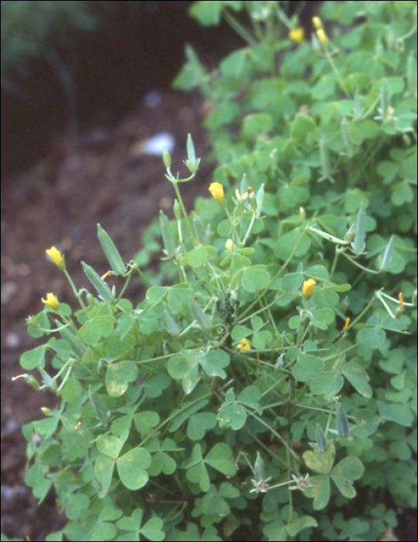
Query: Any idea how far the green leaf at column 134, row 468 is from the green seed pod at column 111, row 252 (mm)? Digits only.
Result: 61
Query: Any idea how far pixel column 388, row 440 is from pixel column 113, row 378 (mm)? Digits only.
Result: 101
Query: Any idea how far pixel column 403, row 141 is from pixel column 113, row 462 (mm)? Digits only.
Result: 164
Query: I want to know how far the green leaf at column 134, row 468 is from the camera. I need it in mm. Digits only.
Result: 226
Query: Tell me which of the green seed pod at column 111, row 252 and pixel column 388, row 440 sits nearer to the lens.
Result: green seed pod at column 111, row 252
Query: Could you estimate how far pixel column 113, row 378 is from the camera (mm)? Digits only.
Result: 229
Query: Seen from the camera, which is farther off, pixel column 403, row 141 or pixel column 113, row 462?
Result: pixel column 403, row 141
